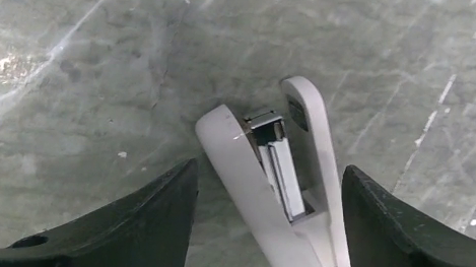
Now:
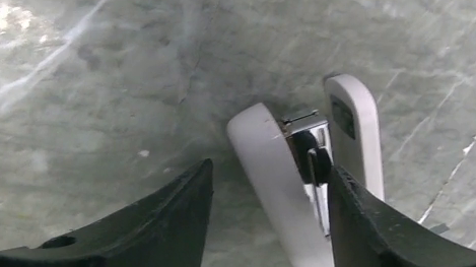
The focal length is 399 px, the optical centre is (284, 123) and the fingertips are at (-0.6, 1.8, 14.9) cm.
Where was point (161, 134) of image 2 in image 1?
[137, 136]
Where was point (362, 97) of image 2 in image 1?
[311, 94]
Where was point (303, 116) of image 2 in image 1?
[262, 114]
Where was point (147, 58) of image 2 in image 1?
[121, 69]
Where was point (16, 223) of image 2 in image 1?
[9, 223]
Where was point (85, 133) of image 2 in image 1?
[69, 138]
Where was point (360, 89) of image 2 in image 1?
[309, 88]
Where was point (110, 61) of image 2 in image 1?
[89, 73]
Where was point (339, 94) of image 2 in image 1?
[292, 93]
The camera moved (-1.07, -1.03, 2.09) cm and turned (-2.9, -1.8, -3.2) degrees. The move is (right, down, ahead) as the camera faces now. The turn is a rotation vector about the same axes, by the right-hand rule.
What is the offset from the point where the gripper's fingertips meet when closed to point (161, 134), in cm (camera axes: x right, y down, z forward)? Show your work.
Same point in image 1: (137, 136)
Lens distortion: small
With the camera's turn undone = (137, 136) rotated by (2.9, 1.8, 3.2) degrees = (151, 108)
Disparity in y = 108 - 134 = -26 px
Pixels from centre = 108 - 123 = -15 px
Depth = (focal length · move down - pixels from centre · move ahead) / disparity = (399 · (-1.03) - (-15) · 2.09) / (-26) = (-410.97 - (-31.35)) / (-26) = -379.62 / (-26) = 14.6 cm
Right of the camera = (x - centre x) · depth / focal length = (161 - 284) · 14.6 / 399 = -4.5 cm
Down from the camera = (y - centre y) · depth / focal length = (134 - 123) · 14.6 / 399 = 0.4 cm
Offset = (right, down, depth) - fingertips = (-4.5, 0.4, 14.6) - (-0.6, 1.8, 14.9) = (-3.9, -1.4, -0.3) cm
Between the fingers? maybe
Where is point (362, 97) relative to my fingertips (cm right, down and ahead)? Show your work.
Same point in image 1: (311, 94)
Lens distortion: small
With the camera's turn undone = (311, 94) rotated by (2.9, 1.8, 3.2) degrees = (326, 75)
Disparity in x = 326 - 362 = -36 px
Pixels from centre = 326 - 284 = 42 px
Depth = (focal length · move right - pixels from centre · move ahead) / disparity = (399 · (-1.07) - 42 · 2.09) / (-36) = (-426.93 - 87.78) / (-36) = -514.71 / (-36) = 14.3 cm
Right of the camera = (x - centre x) · depth / focal length = (362 - 284) · 14.3 / 399 = 2.8 cm
Down from the camera = (y - centre y) · depth / focal length = (97 - 123) · 14.3 / 399 = -0.9 cm
Offset = (right, down, depth) - fingertips = (2.8, -0.9, 14.3) - (-0.6, 1.8, 14.9) = (3.4, -2.7, -0.6) cm
Between the fingers? no
